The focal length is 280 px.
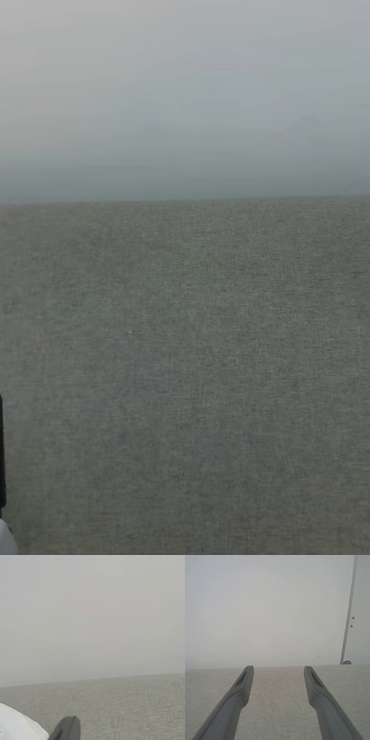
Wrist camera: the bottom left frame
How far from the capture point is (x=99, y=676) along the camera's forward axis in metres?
0.638

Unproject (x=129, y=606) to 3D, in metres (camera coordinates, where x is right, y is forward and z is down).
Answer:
(0.074, 0.571, -0.083)

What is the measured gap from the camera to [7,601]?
0.598 m

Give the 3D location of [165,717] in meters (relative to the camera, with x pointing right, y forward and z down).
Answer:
(0.084, 0.316, 0.082)

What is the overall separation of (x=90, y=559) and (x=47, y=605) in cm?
12.5

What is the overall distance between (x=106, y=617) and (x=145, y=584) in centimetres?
10.3

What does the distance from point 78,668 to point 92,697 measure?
0.799 feet

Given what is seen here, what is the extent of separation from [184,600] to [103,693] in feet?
0.910

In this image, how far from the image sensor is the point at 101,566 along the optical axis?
1.803 ft

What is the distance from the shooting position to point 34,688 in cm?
45.9

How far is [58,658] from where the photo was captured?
63.4cm

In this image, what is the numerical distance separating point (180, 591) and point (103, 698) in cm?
28.9

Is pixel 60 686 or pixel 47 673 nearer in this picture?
pixel 60 686

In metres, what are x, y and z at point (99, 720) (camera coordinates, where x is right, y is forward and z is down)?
(0.008, 0.337, 0.088)

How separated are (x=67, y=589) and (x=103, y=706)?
28.7 cm

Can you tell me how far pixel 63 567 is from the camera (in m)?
0.558

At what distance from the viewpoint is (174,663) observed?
0.607 m

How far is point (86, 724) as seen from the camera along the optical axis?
1.100 ft

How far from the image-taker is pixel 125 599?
56.7 centimetres
